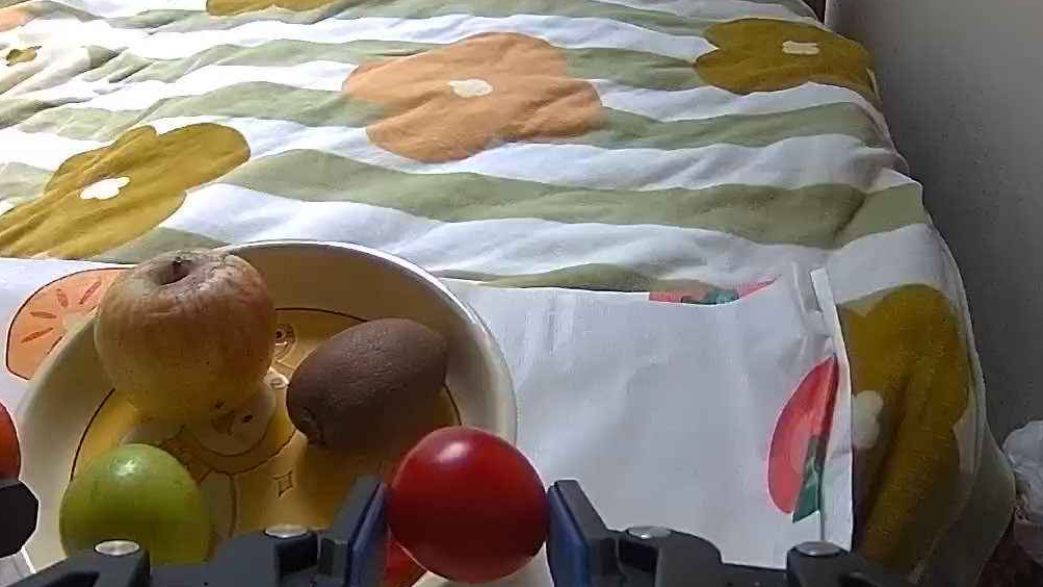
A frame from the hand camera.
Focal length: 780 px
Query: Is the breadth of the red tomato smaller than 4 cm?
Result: yep
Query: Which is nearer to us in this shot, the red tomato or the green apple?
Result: the red tomato
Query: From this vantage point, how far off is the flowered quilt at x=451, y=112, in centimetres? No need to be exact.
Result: 80 cm
